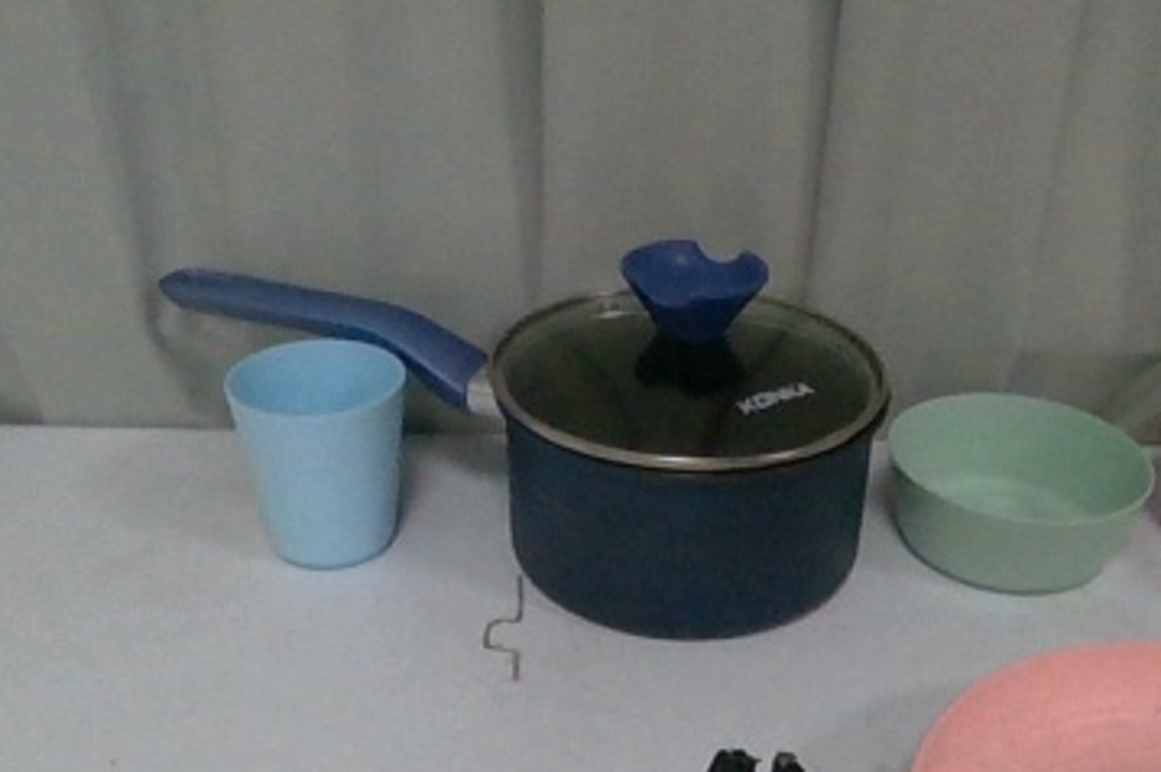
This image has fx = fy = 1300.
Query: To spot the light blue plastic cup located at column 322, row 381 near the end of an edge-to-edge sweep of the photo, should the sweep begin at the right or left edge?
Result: right
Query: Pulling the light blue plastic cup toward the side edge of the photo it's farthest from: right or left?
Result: right
